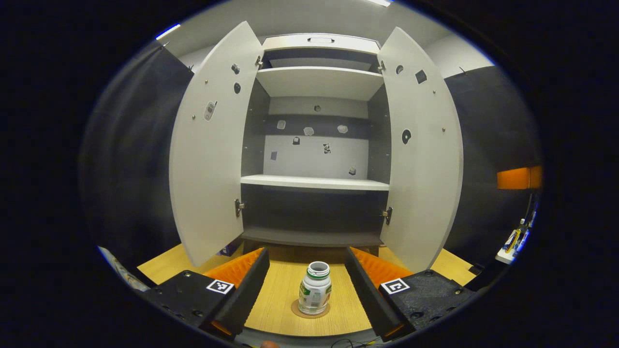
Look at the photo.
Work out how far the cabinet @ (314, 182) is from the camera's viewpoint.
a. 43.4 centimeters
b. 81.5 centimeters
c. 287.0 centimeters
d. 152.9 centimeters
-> a. 43.4 centimeters
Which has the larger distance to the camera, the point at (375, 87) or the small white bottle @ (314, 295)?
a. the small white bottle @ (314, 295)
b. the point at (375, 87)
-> b. the point at (375, 87)
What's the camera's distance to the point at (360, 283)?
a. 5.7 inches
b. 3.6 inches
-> b. 3.6 inches
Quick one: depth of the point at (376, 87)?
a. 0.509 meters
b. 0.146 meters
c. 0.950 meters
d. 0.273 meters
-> a. 0.509 meters
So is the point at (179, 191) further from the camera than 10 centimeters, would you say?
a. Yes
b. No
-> a. Yes
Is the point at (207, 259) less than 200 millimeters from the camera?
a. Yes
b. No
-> b. No
